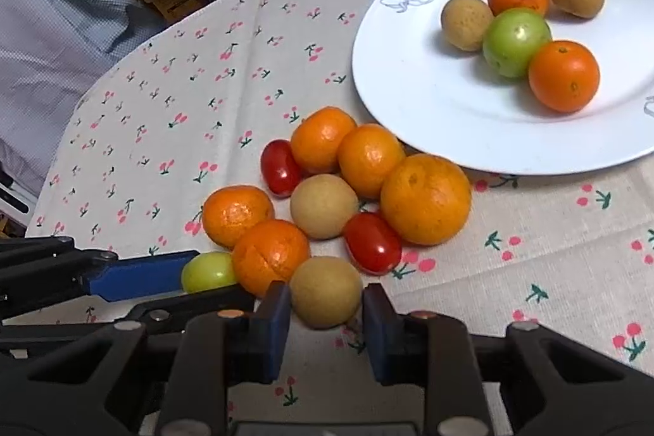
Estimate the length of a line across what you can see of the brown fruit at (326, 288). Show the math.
Real span ≈ 2.3 cm
Endpoints: (321, 256), (334, 327)
Span in the image = √((334 - 321)² + (327 - 256)²) = 72 px
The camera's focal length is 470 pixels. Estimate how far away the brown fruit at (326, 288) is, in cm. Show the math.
Depth = focal length × real span / span in the image = 470 × 2.3 / 72 = 15.0 cm
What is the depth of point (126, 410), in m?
0.070
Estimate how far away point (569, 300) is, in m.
0.138
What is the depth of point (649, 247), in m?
0.133
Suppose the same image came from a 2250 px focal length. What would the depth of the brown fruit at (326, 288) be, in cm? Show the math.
Depth = focal length × real span / span in the image = 2250 × 2.3 / 72 = 71.9 cm
